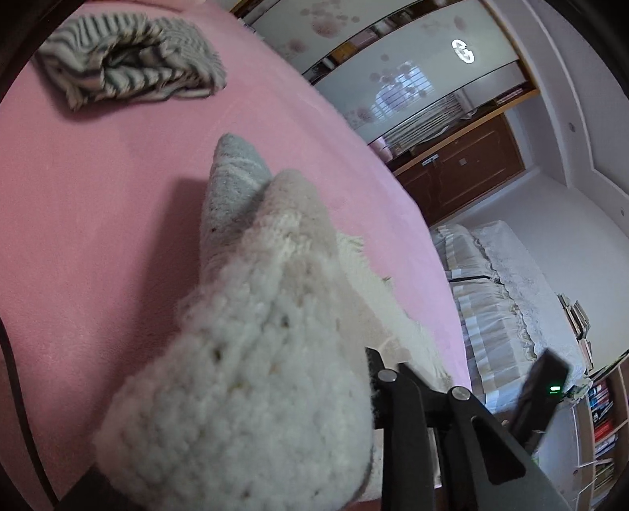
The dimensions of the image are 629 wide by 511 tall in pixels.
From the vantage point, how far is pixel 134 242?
0.301 feet

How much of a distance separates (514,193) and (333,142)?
115.62 inches

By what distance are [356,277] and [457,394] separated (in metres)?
0.169

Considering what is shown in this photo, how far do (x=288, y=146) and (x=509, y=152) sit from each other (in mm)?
3175

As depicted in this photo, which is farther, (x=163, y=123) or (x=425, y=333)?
(x=425, y=333)

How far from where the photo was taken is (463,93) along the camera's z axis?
1.435 meters

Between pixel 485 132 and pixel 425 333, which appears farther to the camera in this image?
pixel 485 132

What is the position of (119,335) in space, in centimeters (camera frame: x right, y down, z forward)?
(-7.5, 3.0, 6.9)

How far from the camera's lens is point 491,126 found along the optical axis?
1.961 m

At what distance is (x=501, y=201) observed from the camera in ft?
7.532

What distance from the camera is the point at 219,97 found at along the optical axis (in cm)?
23.4

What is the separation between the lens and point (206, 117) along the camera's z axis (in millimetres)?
195

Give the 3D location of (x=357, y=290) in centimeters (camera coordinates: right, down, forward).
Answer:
(3.9, 3.1, 22.0)

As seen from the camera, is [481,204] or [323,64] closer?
[323,64]

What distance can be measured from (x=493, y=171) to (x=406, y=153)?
1432mm

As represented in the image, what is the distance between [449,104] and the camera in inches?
61.79

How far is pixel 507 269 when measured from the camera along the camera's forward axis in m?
1.307
